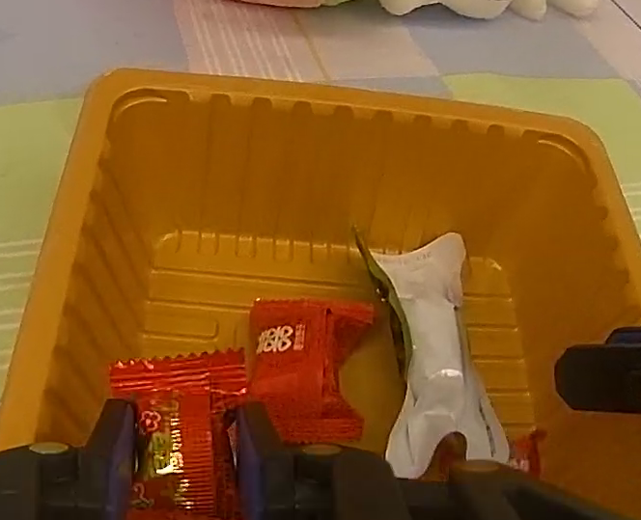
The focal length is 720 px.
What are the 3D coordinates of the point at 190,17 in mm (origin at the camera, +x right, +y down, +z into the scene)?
(-77, -150, 424)

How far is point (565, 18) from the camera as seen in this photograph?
0.503 meters

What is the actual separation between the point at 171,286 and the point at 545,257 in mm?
158

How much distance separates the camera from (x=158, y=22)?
41.5 centimetres

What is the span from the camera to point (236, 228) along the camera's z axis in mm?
306

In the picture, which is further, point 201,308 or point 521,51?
point 521,51

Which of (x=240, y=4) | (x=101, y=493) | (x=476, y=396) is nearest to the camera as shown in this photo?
(x=101, y=493)

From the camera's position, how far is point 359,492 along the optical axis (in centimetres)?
9.2

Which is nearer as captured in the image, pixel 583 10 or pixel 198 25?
pixel 198 25

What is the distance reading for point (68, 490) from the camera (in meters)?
0.096

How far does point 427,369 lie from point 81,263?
12.4cm

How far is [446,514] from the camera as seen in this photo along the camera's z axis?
0.313ft

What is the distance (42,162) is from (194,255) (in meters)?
0.094

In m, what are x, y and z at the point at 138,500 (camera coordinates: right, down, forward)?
(-0.037, 0.051, 0.143)

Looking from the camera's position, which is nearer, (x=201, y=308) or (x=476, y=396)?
(x=476, y=396)

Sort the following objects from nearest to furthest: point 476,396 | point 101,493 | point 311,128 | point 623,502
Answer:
point 101,493, point 623,502, point 476,396, point 311,128

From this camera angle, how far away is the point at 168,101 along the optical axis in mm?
268

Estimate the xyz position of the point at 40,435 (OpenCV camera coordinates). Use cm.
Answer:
(-7.3, 4.7, 17.6)

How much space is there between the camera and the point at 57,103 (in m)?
0.353

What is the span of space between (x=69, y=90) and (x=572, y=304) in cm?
27.1

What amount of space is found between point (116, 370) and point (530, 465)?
6.02 inches

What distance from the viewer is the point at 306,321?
25.6cm

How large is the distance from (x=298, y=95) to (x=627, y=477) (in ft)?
0.607
